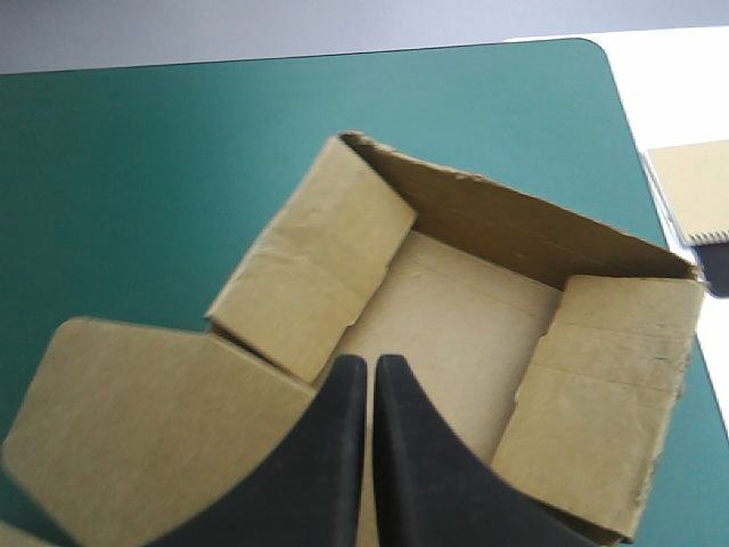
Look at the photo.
does the camera sit more than 1.1 m from the box located at column 467, row 303
Answer yes or no.
No
Estimate the camera's range to the spot at column 152, row 256.
0.538 m
How far off is the spot at column 583, row 135 from whoever took this picture?
0.569 m
How far does the camera sit from the spot at column 543, row 148?
0.564 m
Estimate how far the box located at column 467, row 303 lies from the spot at column 441, row 402 in the physical scene.
0.090 m
Estimate the camera's range to the spot at column 263, row 512.
0.065 m
Camera distance of the spot at column 672, row 516?
0.416 m
